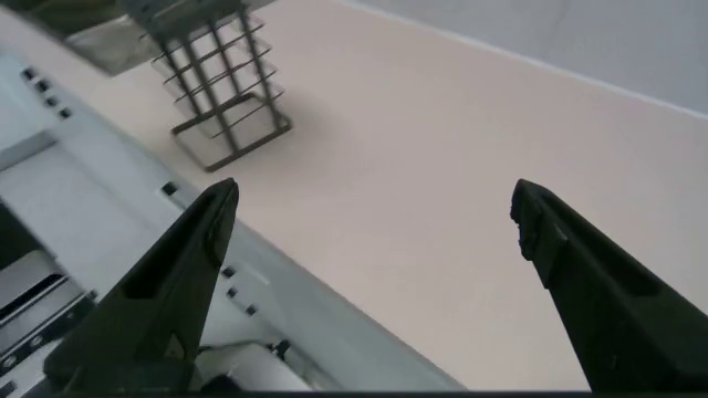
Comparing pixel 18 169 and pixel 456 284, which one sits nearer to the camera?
pixel 456 284

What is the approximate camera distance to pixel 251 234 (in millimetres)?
423

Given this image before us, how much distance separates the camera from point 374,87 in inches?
22.04

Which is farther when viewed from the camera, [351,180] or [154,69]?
[154,69]

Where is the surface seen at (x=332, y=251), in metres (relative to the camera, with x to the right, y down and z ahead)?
(-0.020, 0.057, 0.393)

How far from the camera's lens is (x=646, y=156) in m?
0.461

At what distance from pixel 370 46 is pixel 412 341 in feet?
1.630

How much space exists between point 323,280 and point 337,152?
0.180 meters

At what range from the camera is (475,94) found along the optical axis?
0.542m

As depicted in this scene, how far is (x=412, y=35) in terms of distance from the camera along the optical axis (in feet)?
2.125

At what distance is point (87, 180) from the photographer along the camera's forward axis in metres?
1.385

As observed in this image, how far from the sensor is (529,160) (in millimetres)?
460

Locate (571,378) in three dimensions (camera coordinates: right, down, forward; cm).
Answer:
(19.4, 15.8, 31.2)

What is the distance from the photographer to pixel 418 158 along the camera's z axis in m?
0.466

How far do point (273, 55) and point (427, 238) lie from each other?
43.2cm

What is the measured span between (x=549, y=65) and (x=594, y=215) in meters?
0.352

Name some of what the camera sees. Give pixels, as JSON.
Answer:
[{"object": "rack", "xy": [216, 76]}]

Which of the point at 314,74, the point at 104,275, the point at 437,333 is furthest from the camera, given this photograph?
the point at 104,275
